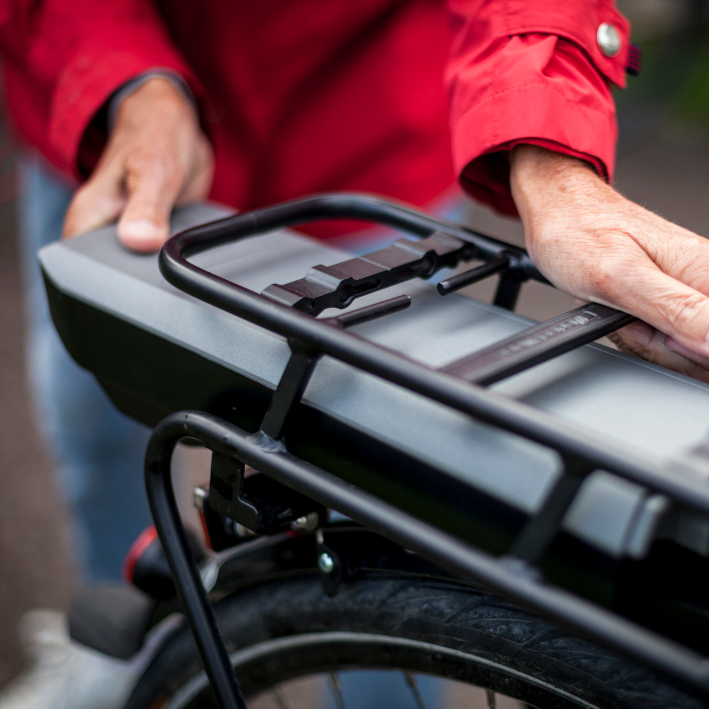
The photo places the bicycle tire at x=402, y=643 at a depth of 57.3 centimeters.
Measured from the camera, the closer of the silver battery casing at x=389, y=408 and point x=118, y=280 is the silver battery casing at x=389, y=408.
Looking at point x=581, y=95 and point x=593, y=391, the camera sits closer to point x=593, y=391.
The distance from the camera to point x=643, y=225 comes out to 56.9 centimeters.
